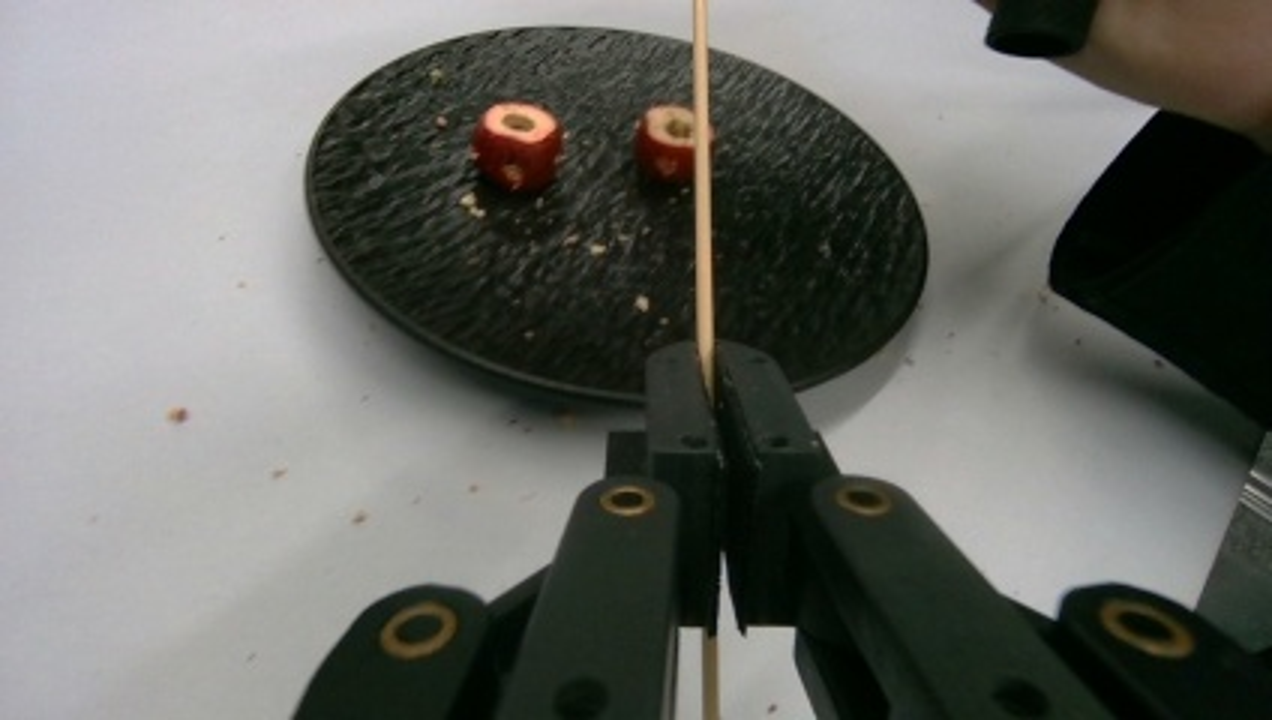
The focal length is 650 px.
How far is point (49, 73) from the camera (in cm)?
24.8
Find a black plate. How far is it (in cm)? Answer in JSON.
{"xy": [517, 286], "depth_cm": 19.3}
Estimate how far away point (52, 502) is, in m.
0.145
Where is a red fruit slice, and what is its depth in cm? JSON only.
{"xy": [517, 133], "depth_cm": 21.5}
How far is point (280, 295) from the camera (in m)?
0.193
